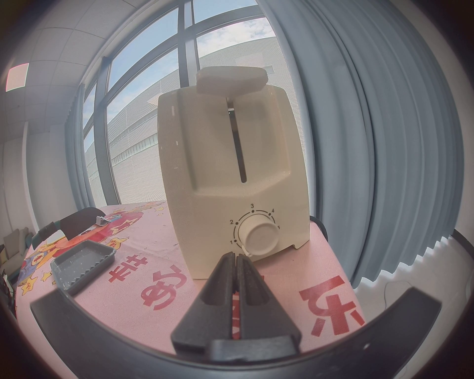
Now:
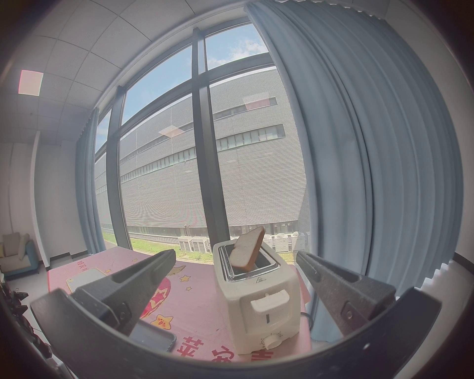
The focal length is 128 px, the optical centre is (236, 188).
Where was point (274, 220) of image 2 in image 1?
hidden
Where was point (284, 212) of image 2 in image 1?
hidden
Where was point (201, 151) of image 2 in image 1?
hidden
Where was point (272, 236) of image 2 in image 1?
hidden
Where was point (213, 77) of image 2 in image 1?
[200, 30]
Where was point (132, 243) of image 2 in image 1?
hidden
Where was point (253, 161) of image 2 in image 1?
hidden
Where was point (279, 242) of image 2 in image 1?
hidden
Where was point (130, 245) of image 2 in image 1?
hidden
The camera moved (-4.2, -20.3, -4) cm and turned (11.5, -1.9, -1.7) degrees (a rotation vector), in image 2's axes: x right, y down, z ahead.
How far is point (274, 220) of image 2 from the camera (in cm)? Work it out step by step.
In image 1: hidden, so can't triangulate
Estimated depth ≈ 79.4 cm
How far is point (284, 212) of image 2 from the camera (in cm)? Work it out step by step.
In image 1: hidden, so can't triangulate
Estimated depth ≈ 77.3 cm
